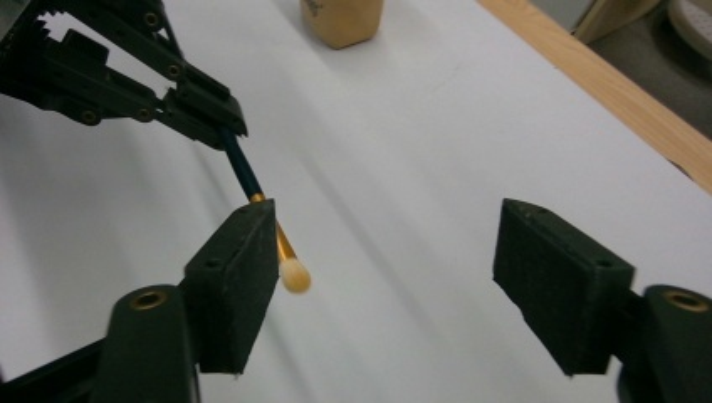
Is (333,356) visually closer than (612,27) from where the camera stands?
Yes

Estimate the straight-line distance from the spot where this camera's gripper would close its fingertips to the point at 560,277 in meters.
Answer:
0.05

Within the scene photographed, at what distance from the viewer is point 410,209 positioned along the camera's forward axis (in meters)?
0.27

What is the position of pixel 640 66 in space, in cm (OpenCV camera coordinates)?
(108.3, -51.2, 137.5)

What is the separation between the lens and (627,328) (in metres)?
0.07

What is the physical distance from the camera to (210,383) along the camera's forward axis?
0.664ft

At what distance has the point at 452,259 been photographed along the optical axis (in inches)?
10.00

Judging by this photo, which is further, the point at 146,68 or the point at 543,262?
the point at 146,68

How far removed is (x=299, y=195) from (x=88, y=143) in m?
0.16

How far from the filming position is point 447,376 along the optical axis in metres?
0.22

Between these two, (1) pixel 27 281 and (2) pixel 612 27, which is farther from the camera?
(2) pixel 612 27

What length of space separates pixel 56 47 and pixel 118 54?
195 mm

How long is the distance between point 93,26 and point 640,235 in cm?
36.5

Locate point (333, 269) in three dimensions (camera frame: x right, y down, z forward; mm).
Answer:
(-15, 45, 241)

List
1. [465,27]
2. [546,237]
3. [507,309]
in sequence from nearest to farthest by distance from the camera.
[546,237] < [507,309] < [465,27]

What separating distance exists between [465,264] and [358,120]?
14.5cm

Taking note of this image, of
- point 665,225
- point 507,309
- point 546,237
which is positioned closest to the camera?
point 546,237

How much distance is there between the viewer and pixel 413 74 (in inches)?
13.44

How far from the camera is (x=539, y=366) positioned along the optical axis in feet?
0.74

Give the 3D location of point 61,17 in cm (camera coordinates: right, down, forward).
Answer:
(-26.2, -16.4, 32.3)

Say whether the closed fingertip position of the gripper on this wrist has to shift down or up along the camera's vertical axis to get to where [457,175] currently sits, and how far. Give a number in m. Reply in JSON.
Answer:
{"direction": "up", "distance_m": 0.027}

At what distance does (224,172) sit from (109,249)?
3.46 inches

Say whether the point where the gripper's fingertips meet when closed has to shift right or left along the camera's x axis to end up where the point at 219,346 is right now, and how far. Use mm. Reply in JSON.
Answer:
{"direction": "left", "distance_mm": 35}

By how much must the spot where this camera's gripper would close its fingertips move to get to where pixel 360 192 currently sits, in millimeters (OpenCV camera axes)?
(-5, -13, 160)

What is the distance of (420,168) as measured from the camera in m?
0.29

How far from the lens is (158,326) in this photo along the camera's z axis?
0.06 metres

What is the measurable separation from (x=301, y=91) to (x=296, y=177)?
3.46 inches
